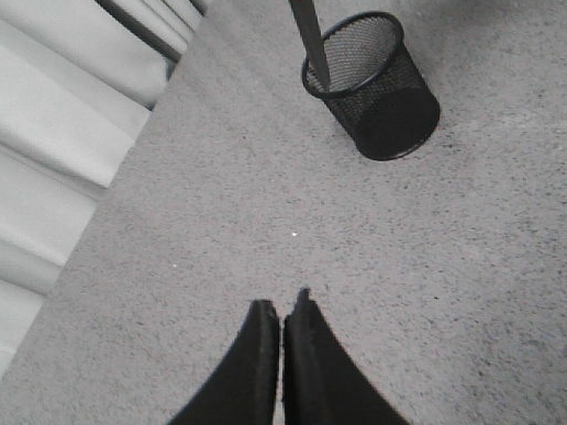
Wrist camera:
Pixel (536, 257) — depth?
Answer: Pixel (536, 257) sits 362 mm from the camera.
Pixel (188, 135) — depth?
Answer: Pixel (188, 135) sits 675 mm from the camera.
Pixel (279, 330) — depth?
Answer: Pixel (279, 330) sits 102 mm from the camera.
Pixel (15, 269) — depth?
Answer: Pixel (15, 269) sits 651 mm from the camera.
